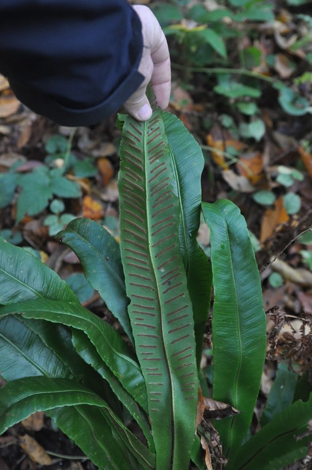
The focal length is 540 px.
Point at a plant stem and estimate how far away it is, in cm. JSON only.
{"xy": [225, 71], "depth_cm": 79.5}
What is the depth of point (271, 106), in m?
0.846
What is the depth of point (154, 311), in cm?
43.2
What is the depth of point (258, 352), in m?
0.434
